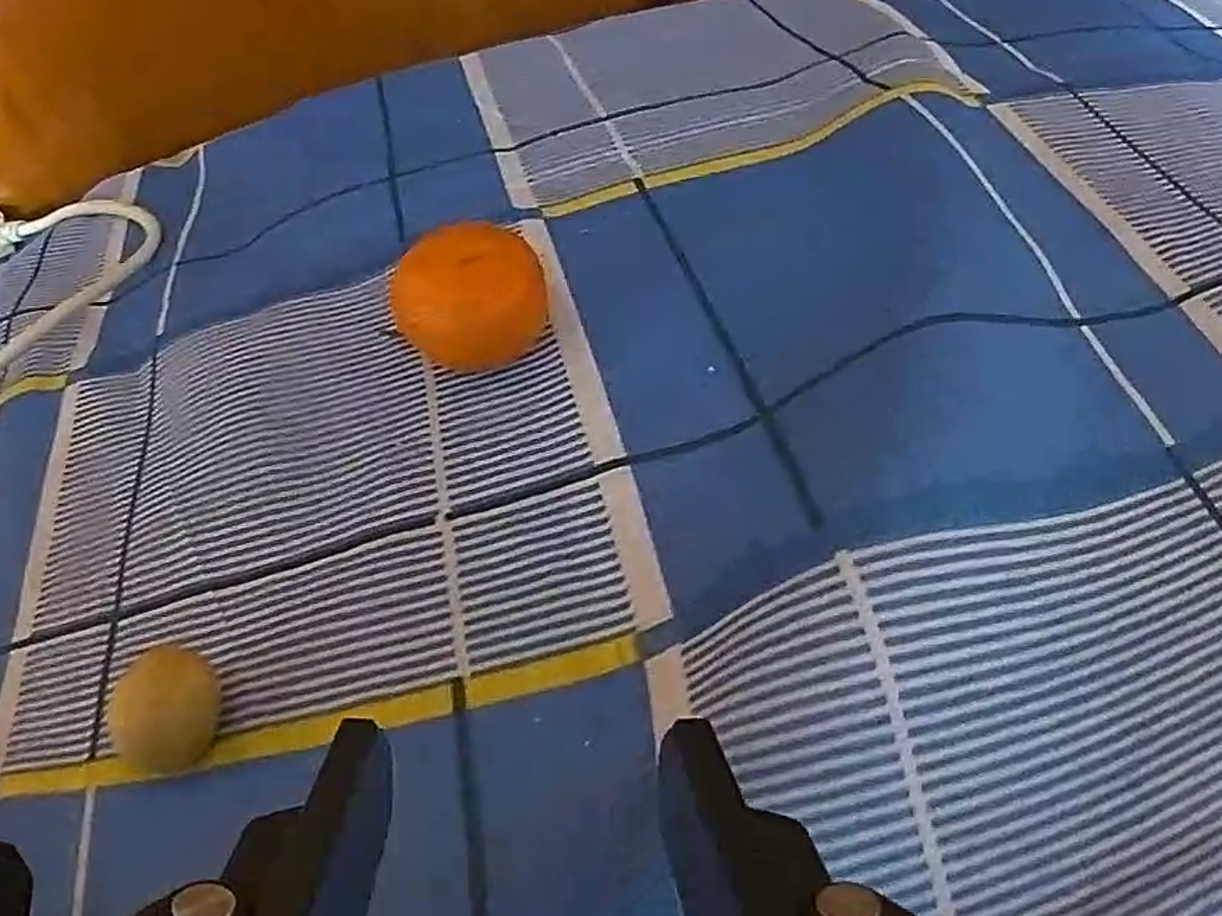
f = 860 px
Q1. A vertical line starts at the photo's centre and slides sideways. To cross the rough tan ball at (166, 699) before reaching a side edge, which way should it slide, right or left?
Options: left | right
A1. left

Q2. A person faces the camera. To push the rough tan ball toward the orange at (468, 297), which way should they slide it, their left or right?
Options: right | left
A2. left

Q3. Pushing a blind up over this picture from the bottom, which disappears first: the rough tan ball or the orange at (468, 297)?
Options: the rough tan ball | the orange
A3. the rough tan ball

